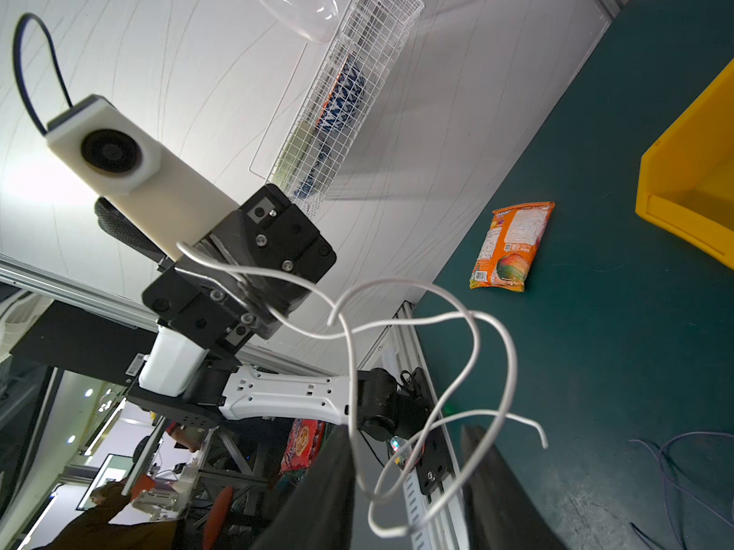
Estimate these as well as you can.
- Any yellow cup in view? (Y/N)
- N
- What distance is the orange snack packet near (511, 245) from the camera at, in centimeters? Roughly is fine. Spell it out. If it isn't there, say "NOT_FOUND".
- Forty-nine centimetres
